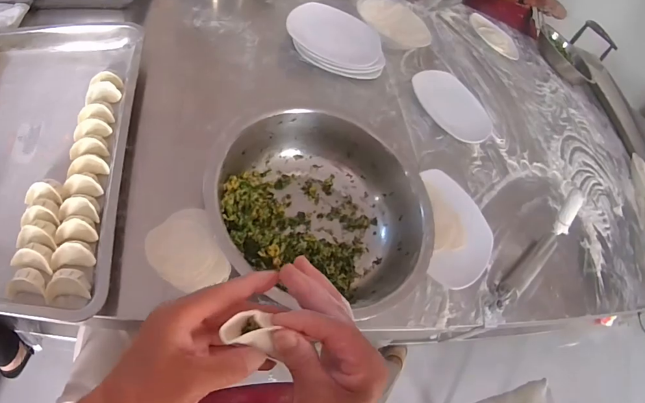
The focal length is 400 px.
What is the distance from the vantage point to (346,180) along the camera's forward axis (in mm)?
589

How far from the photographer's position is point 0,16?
1.681 ft

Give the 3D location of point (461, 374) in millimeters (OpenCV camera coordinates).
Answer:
(522, 567, 1241)

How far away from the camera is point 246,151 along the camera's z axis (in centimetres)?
51.3

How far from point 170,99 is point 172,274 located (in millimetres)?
294

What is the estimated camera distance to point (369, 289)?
0.485 metres

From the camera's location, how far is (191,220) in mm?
459

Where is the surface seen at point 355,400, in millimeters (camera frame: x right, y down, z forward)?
(30, 131, 246)

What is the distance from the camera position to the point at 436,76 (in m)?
0.853

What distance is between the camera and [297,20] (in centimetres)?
70.2

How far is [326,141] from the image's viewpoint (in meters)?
0.585

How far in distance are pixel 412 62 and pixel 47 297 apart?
2.783 feet

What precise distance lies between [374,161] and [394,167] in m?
0.034

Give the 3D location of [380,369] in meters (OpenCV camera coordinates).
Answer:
(0.046, 0.112, 0.258)

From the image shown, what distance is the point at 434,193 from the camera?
0.632 m

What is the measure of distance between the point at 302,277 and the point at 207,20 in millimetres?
626
